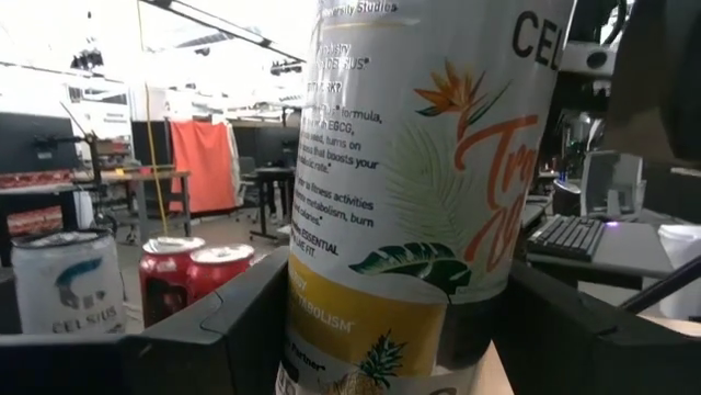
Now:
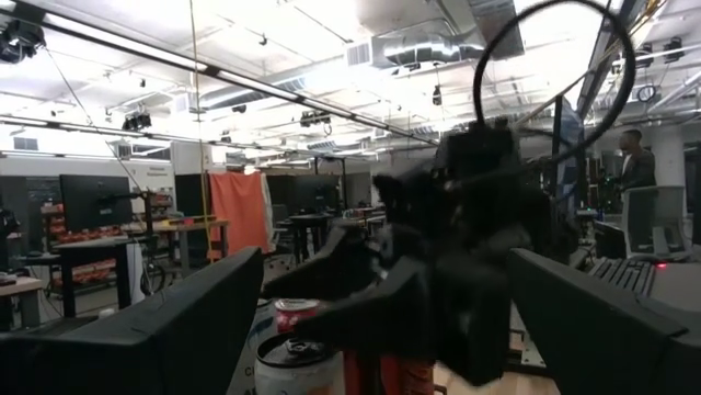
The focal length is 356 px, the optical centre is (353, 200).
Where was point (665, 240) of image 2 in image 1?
[618, 203]
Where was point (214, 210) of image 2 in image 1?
[175, 160]
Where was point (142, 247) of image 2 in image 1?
[94, 196]
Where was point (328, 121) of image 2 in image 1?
[299, 70]
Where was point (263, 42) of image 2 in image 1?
out of view
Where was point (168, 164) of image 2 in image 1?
[125, 109]
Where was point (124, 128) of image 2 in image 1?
[72, 67]
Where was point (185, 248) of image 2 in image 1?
[142, 199]
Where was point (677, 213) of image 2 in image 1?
[632, 180]
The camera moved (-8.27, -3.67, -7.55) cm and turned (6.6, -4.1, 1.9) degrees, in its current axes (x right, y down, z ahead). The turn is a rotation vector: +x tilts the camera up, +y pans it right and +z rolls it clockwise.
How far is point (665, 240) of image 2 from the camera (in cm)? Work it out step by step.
Match in image 1: (618, 203)
Lens distortion: small
With the camera's turn undone = (618, 203) rotated by (-6.6, 4.1, -1.9) degrees = (662, 236)
Disparity in y = 236 − 240 = -4 px, too small to triangulate
Depth ≈ 306.9 cm
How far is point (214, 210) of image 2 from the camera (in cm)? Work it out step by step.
Match in image 1: (175, 160)
Lens distortion: small
With the camera's turn undone = (175, 160) rotated by (-6.6, 4.1, -1.9) degrees = (206, 207)
Disparity in x = 206 − 214 = -8 px, too small to triangulate
Depth ≈ 497.1 cm
